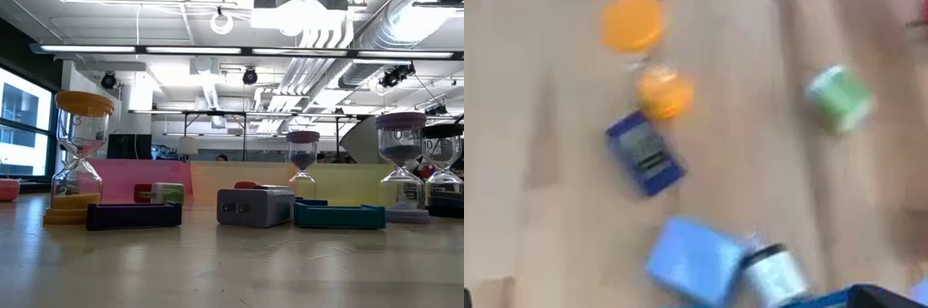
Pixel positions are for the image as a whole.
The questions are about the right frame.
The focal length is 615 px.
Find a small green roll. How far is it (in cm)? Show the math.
Position in the image: (836, 97)
Edges: (819, 74), (860, 122)
Size in the image = √((860 − 819)² + (122 − 74)²) = 63 px
True size ≈ 4.2 cm
Distance from the camera = focal length × true size ÷ size in the image = 615 × 4.2 ÷ 63 = 41.0 cm
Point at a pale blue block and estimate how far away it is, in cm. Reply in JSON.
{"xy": [696, 261], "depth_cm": 39.9}
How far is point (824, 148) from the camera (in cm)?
42.9
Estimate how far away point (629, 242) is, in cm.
44.8
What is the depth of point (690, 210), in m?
0.44
